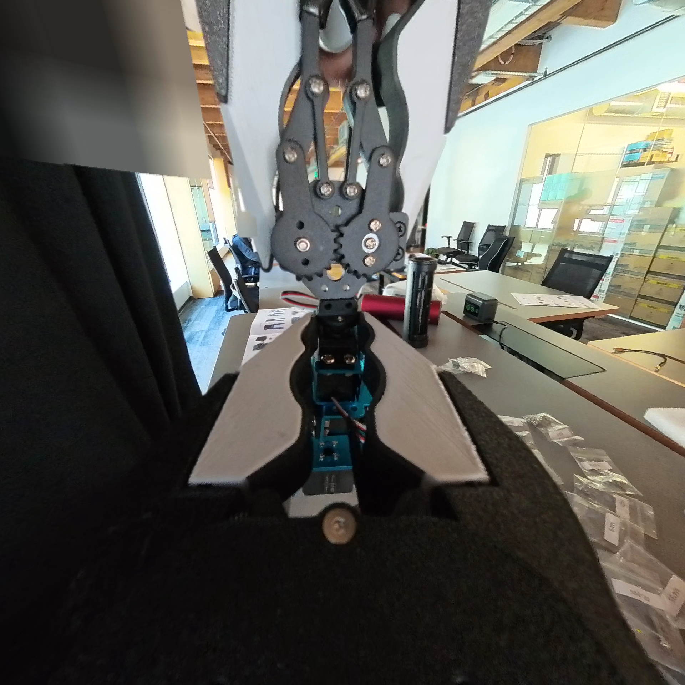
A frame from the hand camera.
<question>Range to the black cylinder at pixel (x=419, y=300)? (Unit: cm)</question>
<answer>I'd estimate 57.4 centimetres.</answer>
<question>The spot at (x=444, y=288) vs the small robot-arm assembly at pixel (x=335, y=237): is the first one farther from the camera? True or false?</question>
<answer>true</answer>
<question>How far does the camera sit from the spot at (x=207, y=323)? (Unit: cm)</question>
<answer>It's about 374.6 centimetres away.</answer>
<question>Can you tell how far the spot at (x=497, y=123) is from the camera? (Unit: cm)</question>
<answer>497.5 centimetres.</answer>
<question>Depth-wise, the spot at (x=676, y=543) or the spot at (x=576, y=166): which comes first?</question>
<answer>The spot at (x=676, y=543) sits closer.</answer>
<question>I want to know how far the spot at (x=683, y=639) is from the camera. (Unit: cm)</question>
<answer>19.7 centimetres, roughly.</answer>
<question>What distance is the spot at (x=16, y=372) from the camera at? (Unit: cm)</question>
<answer>It's about 16.0 centimetres away.</answer>
